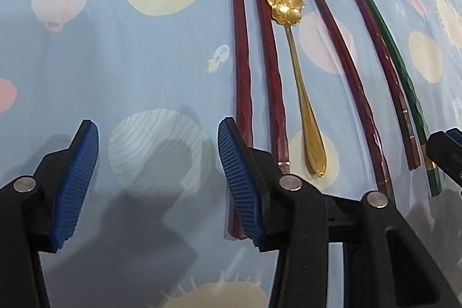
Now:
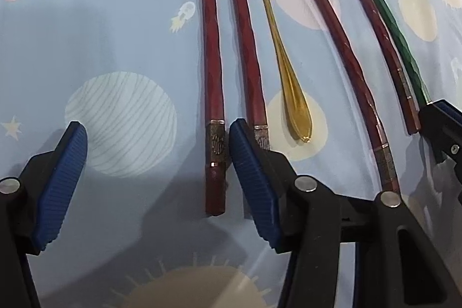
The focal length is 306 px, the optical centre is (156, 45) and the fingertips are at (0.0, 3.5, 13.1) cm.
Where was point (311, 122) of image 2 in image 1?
[325, 159]
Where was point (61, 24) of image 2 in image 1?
[103, 59]
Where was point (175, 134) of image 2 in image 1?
[210, 167]
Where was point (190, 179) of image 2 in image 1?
[219, 204]
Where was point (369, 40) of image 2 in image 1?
[380, 84]
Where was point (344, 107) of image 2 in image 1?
[355, 146]
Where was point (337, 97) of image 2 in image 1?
[349, 137]
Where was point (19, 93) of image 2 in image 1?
[64, 124]
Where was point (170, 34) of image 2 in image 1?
[207, 76]
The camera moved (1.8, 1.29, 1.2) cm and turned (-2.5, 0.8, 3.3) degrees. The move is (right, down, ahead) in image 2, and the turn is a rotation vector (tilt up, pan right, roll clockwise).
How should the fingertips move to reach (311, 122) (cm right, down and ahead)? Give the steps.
In image 1: (325, 159)
Lens distortion: too large to triangulate
Estimated depth ≈ 12.6 cm
Right of the camera ≈ 7.2 cm
Down from the camera ≈ 3.6 cm
From the fingertips = (right, down, depth) - fingertips = (7.2, 3.6, 12.6) - (0.0, 3.5, 13.1) = (7.2, 0.1, -0.5) cm
Is that point where the fingertips would close? no
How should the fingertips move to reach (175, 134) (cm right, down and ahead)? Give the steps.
In image 1: (210, 167)
Lens distortion: too large to triangulate
Estimated depth ≈ 12.5 cm
Right of the camera ≈ 0.8 cm
Down from the camera ≈ 3.8 cm
From the fingertips = (right, down, depth) - fingertips = (0.8, 3.8, 12.5) - (0.0, 3.5, 13.1) = (0.8, 0.3, -0.6) cm
Is that point where the fingertips would close? yes
